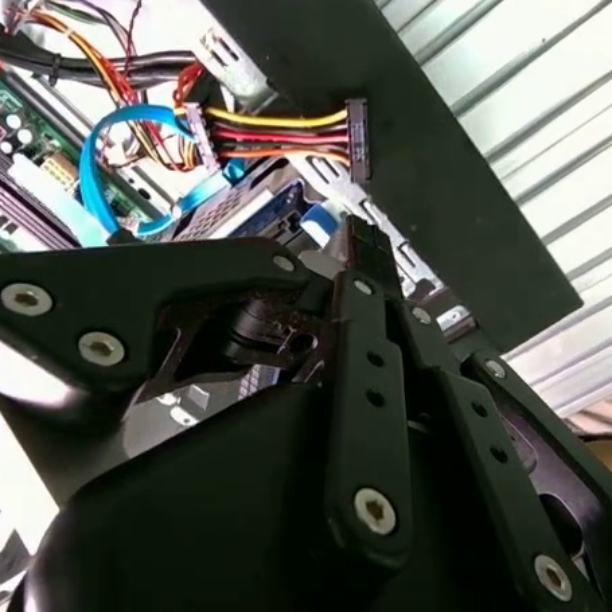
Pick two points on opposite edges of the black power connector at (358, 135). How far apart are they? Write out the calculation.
True size ≈ 2.4 cm
Edge pixels: (356, 98), (361, 185)
Apparent size = √((361 − 356)² + (185 − 98)²) = 87 px
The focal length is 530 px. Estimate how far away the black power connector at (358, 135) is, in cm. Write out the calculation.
Depth = focal length × true size ÷ apparent size = 530 × 2.4 ÷ 87 = 14.6 cm
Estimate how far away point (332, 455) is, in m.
0.07
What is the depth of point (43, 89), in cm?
31.7
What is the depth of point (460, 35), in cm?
30.9
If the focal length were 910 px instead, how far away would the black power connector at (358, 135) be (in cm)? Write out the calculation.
Depth = focal length × true size ÷ apparent size = 910 × 2.4 ÷ 87 = 25.1 cm
